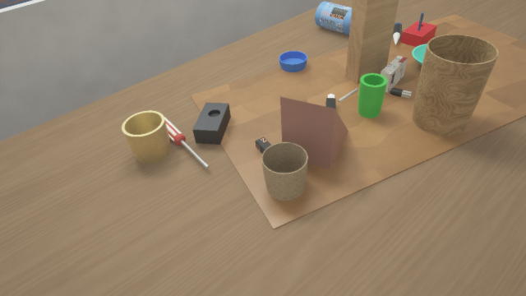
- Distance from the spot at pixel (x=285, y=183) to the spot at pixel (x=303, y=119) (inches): 3.6
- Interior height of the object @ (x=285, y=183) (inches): 2.0
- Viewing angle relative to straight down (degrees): 48
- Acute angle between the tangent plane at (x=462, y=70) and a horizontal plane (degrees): 90
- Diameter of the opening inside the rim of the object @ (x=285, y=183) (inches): 2.3
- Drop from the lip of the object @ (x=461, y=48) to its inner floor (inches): 4.8
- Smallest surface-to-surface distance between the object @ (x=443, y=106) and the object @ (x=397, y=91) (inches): 1.1
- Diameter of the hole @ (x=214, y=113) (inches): 0.8
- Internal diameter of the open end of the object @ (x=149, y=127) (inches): 2.2
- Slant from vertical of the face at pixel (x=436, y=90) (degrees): 2
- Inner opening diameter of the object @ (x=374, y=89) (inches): 1.3
